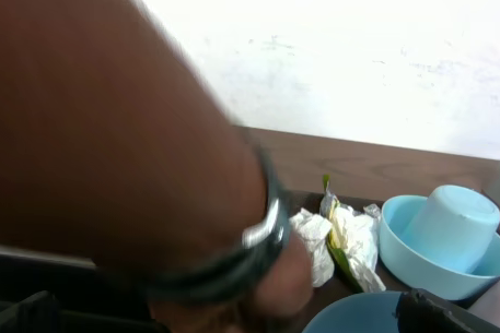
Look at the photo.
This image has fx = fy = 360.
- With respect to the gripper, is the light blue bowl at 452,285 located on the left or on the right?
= right
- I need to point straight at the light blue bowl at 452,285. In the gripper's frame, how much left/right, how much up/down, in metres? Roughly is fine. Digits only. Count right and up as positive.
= (0.19, -0.14)
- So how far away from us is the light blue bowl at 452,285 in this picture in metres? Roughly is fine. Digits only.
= 0.31
